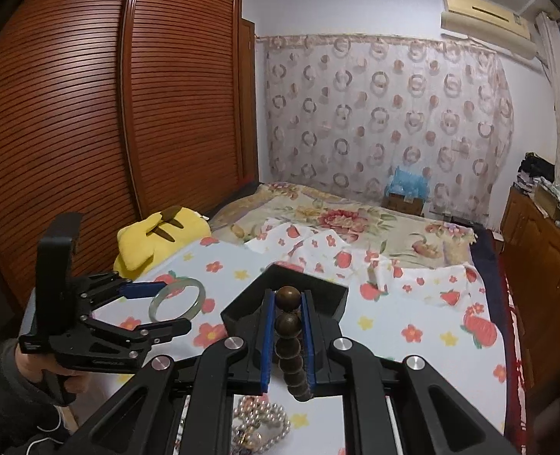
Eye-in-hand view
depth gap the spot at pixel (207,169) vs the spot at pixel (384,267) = 0.47 metres
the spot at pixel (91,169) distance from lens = 0.68 metres
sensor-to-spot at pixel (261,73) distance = 2.03 metres
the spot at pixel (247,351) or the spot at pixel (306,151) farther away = the spot at pixel (306,151)
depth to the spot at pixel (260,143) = 2.37 metres
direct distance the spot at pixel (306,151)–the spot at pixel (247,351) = 2.29 metres
